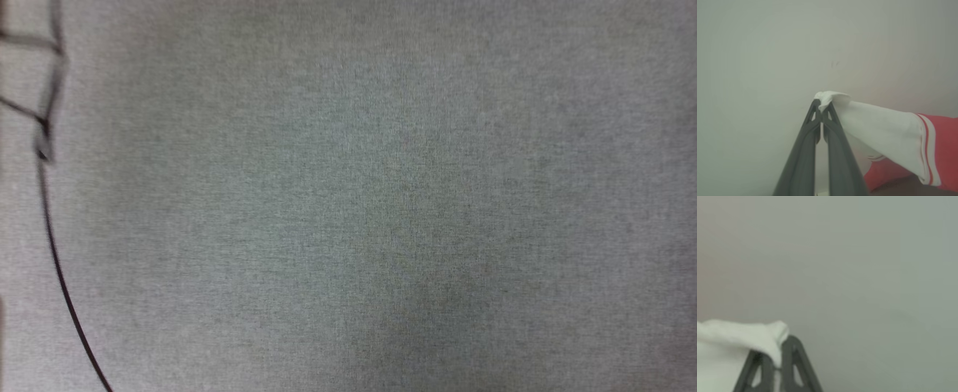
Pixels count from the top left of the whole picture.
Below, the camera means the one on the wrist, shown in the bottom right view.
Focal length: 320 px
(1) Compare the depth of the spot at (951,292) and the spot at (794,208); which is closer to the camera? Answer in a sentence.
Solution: The spot at (794,208) is nearer the lens.
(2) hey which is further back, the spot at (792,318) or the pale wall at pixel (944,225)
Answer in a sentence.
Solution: I'd go with the spot at (792,318).
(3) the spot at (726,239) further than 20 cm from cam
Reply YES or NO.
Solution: YES
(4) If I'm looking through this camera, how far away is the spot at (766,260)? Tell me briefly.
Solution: Approximately 31.2 cm.
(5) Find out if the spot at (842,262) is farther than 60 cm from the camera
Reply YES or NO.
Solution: NO
